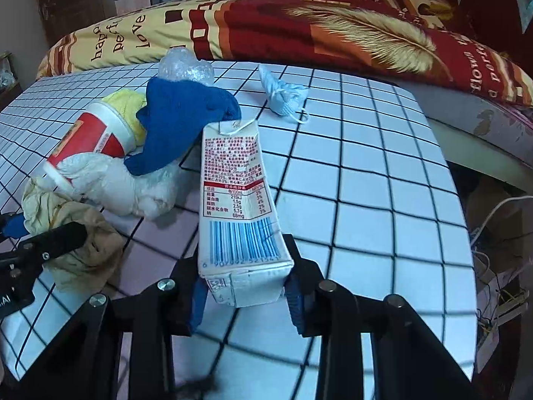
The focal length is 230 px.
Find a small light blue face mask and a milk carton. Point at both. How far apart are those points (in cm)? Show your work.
Small light blue face mask: at (284, 95), depth ≈ 22.2 cm
Milk carton: at (239, 207), depth ≈ 10.5 cm
Gap in the image plane ≈ 10.6 cm
Depth gap = 22.2 - 10.5 = 11.7 cm
Straight-line distance = sqrt(gap in the image plane^2 + depth gap^2) = sqrt(10.6^2 + 11.7^2) = 15.8 cm
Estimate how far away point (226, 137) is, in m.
0.139
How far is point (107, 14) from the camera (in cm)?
180.7
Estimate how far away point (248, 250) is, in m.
0.092
